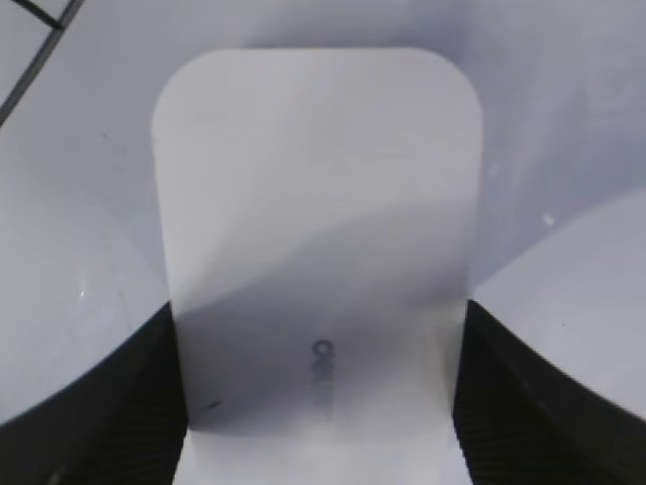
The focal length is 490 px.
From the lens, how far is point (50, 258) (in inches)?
5.29

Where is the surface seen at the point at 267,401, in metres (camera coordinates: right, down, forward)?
(-0.012, 0.038, 0.108)

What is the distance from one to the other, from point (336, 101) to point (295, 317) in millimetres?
44

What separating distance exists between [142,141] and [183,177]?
0.127 feet

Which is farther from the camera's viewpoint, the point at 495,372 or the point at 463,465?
the point at 463,465

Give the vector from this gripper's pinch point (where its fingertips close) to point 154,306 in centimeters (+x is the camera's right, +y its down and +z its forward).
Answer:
(-4.8, -0.2, 2.2)

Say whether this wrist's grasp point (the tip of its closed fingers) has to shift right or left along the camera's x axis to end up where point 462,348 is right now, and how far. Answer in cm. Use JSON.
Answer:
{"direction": "right", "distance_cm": 3.0}

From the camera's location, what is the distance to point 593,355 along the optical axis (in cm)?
15.9

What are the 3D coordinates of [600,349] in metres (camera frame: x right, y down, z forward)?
(0.087, 0.039, 0.158)

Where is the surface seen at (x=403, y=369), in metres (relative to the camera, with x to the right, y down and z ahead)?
(0.017, 0.031, 0.106)

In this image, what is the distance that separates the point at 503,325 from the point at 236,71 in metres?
0.07

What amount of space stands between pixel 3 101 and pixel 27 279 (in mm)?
48

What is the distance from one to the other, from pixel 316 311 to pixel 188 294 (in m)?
0.03

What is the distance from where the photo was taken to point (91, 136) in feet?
0.40

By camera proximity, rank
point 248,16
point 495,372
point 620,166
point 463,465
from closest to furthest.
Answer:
point 495,372 → point 248,16 → point 620,166 → point 463,465

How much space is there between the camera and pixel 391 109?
0.09 m

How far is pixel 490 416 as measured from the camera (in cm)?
9.1

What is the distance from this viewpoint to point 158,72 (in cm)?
11.5

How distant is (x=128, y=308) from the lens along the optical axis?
14.3 cm

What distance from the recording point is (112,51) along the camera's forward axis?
0.367 ft

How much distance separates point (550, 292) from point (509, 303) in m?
0.01

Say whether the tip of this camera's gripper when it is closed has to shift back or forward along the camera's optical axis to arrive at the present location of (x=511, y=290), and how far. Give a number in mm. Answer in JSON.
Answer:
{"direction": "forward", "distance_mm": 25}

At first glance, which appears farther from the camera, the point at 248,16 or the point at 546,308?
the point at 546,308

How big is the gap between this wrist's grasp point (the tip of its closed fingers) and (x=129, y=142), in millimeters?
65

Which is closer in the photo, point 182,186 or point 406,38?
point 182,186

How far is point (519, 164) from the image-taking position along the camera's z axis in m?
0.13

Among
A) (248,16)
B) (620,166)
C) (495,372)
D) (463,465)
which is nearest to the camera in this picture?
(495,372)
